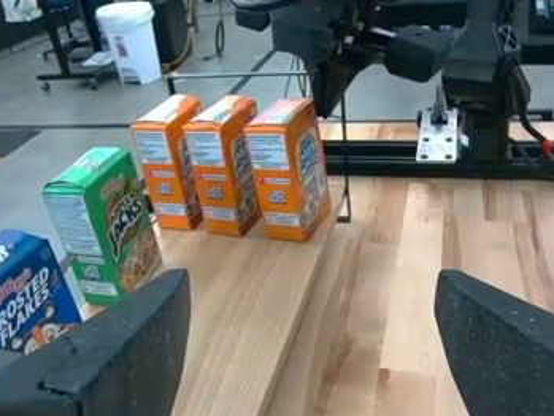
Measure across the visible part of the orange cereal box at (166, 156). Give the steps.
Physical size ≈ 13.4 cm
Endpoints: (166, 100), (168, 227)
Size in pixels = sqrt((168 - 166)^2 + (227 - 100)^2) = 127 px
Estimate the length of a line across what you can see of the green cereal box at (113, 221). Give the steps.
Physical size ≈ 8.0 cm
Endpoints: (63, 242), (146, 208)
Size in pixels = sqrt((146 - 63)^2 + (242 - 208)^2) = 90 px
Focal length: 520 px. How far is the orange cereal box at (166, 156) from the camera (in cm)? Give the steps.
Depth = focal length * physical size / size in pixels = 520 * 13.4 / 127 = 54.9 cm
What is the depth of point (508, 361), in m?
0.079
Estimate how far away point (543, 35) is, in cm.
92.4
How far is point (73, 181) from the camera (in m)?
0.401
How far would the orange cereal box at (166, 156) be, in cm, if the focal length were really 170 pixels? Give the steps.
Depth = focal length * physical size / size in pixels = 170 * 13.4 / 127 = 17.9 cm
